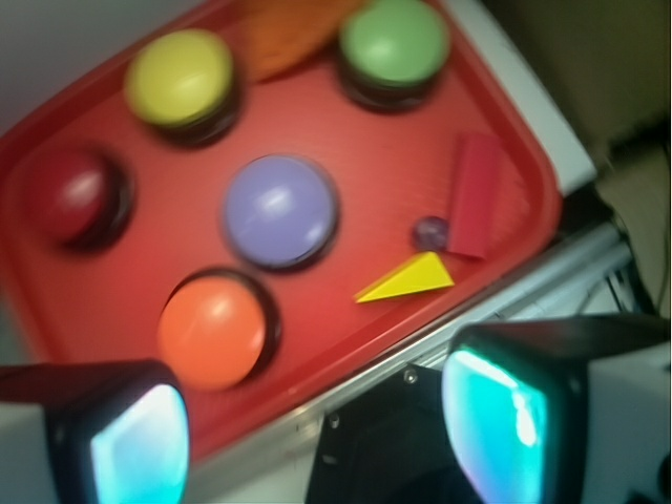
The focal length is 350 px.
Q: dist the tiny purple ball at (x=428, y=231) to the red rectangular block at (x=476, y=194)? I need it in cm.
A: 4.9 centimeters
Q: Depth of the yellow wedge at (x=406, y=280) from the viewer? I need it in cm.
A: 23.1 centimeters
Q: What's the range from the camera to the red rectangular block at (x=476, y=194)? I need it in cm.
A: 25.0 centimeters
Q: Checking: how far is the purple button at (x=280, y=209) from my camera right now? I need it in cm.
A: 23.3 centimeters
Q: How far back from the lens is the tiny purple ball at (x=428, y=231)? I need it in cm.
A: 24.0 centimeters
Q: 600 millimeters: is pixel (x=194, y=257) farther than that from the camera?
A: nope
